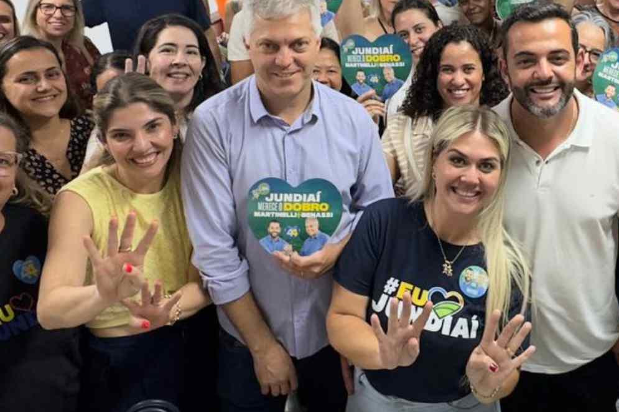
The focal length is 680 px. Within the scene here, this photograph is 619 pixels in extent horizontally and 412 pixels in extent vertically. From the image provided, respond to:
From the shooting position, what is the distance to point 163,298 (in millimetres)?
1668

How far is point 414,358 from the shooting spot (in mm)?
1477

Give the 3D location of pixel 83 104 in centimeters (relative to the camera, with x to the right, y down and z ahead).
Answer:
(-86, -39, 254)

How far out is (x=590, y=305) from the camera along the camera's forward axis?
1842 millimetres

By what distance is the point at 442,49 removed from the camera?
230 centimetres

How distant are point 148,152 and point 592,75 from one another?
70.7 inches

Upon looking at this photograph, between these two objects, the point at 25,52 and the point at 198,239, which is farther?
the point at 25,52

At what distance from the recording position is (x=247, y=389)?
1907mm

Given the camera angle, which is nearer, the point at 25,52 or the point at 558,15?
the point at 558,15

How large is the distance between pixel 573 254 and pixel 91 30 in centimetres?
496

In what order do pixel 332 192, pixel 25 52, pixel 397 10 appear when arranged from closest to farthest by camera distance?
pixel 332 192 → pixel 25 52 → pixel 397 10

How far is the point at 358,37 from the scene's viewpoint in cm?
260

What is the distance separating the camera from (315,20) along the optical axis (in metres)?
1.70

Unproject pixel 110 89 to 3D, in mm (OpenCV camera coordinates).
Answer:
(-505, -295, 1691)

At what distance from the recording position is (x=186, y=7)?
374cm

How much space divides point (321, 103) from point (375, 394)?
758 millimetres

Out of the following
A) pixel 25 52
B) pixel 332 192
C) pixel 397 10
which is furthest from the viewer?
pixel 397 10

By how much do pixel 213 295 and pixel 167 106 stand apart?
50 cm

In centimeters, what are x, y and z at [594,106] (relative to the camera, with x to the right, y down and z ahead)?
(74, -26, 179)

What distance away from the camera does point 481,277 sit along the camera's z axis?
5.30 feet

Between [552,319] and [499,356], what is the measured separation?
0.44m

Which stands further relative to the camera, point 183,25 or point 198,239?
point 183,25

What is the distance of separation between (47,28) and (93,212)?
5.23 ft
